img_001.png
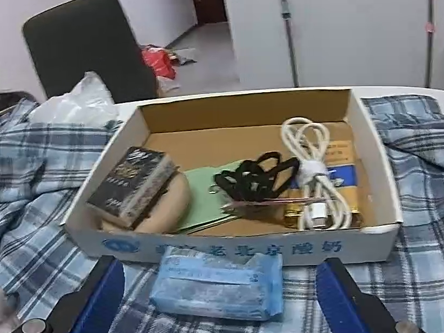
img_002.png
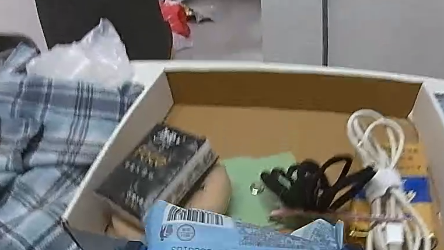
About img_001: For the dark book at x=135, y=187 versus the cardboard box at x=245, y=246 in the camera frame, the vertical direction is up.
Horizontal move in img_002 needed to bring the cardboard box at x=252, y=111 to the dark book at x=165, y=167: left.
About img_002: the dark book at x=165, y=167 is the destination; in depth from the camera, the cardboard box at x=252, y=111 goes closer
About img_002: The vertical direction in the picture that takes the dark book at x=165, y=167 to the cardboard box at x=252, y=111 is up.
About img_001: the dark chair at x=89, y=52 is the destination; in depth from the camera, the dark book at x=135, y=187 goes farther
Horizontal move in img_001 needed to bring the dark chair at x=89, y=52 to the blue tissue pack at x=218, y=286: right.
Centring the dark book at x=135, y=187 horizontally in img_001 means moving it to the right.
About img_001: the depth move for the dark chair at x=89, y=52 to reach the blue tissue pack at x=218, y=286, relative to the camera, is closer
